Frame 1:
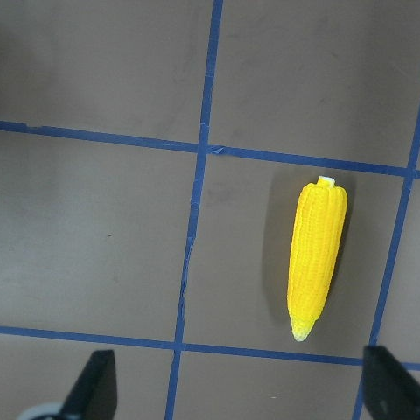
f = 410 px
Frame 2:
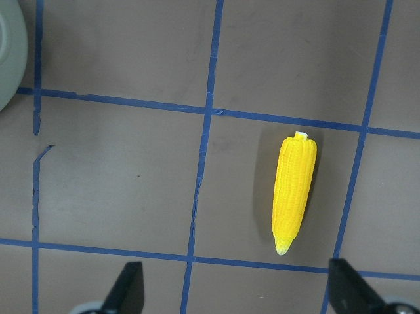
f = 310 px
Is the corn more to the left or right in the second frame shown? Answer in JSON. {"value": "right"}
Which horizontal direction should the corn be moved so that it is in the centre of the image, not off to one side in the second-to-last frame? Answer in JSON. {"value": "left"}
